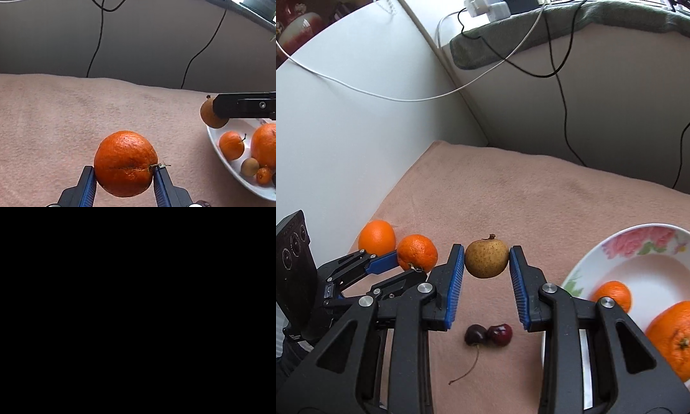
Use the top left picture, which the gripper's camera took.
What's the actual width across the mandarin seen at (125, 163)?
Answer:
3.4 cm
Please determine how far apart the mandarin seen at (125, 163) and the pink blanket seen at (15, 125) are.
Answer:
15.7 cm
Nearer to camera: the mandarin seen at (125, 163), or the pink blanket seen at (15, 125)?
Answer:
The mandarin
